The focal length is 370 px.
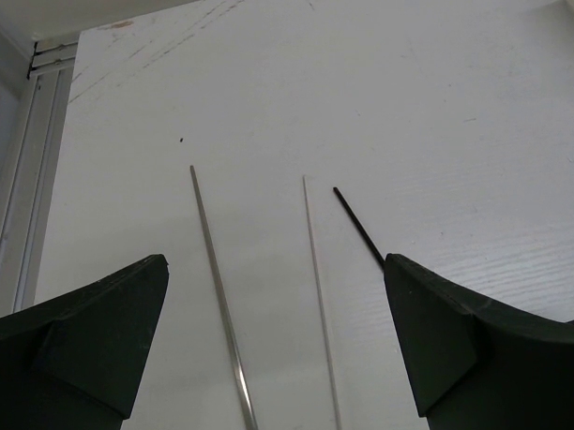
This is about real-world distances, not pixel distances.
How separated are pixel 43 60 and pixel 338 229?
46.8 centimetres

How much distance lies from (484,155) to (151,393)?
0.32 m

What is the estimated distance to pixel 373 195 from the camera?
0.30 m

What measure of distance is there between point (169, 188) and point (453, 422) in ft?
0.98

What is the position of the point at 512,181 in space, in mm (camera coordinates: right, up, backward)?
(179, 27, -289)

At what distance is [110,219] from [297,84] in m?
0.22

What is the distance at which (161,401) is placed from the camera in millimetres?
251

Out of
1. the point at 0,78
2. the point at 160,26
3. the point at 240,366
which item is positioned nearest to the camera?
the point at 240,366

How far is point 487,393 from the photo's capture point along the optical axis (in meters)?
0.07

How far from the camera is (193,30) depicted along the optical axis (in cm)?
43.9

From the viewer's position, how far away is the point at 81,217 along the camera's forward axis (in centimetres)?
33.5

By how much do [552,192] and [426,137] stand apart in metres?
0.10

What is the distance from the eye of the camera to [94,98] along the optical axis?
1.342 ft

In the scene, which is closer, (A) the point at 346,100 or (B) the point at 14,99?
(A) the point at 346,100

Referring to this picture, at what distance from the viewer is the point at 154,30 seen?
1.478 feet

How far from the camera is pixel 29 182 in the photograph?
0.39 metres

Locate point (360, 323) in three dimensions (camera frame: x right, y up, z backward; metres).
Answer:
(0.052, -0.076, -0.255)

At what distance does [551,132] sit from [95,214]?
1.322 feet

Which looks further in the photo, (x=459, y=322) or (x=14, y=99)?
(x=14, y=99)

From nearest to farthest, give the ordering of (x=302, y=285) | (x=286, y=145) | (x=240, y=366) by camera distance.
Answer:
(x=240, y=366) → (x=302, y=285) → (x=286, y=145)

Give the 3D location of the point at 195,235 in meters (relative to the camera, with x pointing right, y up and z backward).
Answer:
(-0.077, -0.017, -0.308)

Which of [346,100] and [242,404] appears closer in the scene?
[242,404]

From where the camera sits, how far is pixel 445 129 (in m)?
0.32
